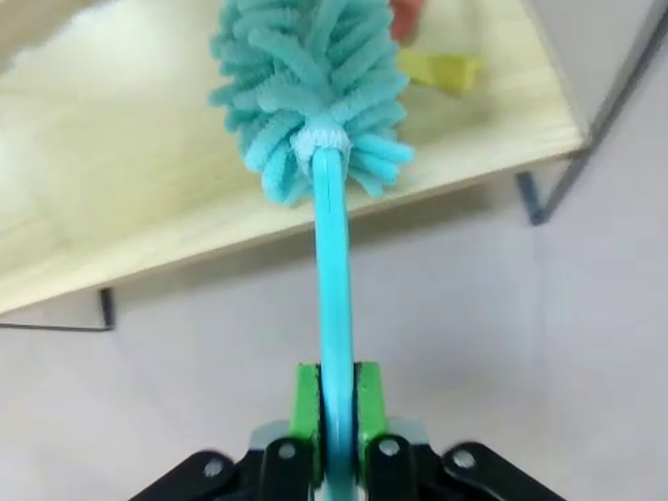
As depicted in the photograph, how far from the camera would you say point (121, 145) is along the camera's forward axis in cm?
28.6

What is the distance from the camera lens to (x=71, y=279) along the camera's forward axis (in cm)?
28.6

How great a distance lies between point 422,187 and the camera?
0.214 m

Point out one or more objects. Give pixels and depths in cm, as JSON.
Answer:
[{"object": "teal microfiber duster", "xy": [309, 64], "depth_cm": 15.3}]

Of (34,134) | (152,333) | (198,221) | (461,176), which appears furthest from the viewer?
(152,333)

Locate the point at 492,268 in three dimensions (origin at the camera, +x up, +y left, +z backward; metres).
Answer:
(-0.013, -0.117, -0.352)

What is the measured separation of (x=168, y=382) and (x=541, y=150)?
1.251 ft

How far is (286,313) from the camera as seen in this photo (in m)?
0.405

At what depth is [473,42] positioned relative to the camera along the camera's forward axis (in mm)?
213

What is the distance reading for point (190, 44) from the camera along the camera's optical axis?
27.7cm

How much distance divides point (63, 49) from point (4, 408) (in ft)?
1.549

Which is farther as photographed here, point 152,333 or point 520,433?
point 152,333

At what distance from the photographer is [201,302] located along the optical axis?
0.436 m

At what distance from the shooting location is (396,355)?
368 mm

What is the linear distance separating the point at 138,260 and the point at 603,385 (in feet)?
1.053

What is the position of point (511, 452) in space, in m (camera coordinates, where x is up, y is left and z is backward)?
(-0.147, -0.132, -0.326)

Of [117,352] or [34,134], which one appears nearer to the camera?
[34,134]

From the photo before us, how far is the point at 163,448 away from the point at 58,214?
0.833 feet
